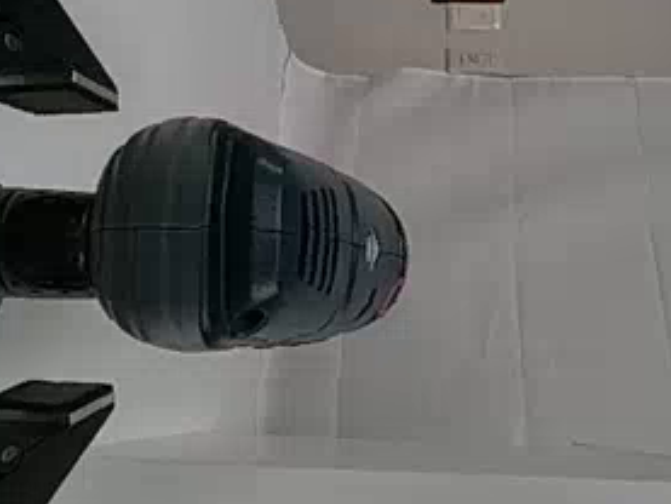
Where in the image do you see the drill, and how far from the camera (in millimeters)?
(248,236), 89 millimeters

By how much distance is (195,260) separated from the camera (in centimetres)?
8.7

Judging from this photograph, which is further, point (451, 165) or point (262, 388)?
point (451, 165)

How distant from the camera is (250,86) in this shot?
712 millimetres

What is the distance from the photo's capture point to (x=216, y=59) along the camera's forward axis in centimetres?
56.1

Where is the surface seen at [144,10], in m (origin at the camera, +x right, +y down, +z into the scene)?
(-0.142, -0.180, 0.387)

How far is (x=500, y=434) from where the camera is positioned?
0.784 m

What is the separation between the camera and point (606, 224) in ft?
2.861

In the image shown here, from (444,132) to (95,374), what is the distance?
764 mm

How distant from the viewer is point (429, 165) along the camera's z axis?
920 mm

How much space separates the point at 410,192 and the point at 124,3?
61.7cm

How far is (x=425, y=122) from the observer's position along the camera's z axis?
0.947 m

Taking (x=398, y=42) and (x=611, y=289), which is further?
(x=398, y=42)

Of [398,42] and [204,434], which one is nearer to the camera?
[204,434]

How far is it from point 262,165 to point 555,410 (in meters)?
0.819

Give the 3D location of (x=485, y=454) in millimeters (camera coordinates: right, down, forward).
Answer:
(95, 128, 330)

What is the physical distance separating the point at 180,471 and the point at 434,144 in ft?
2.598

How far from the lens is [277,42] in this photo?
2.921 feet
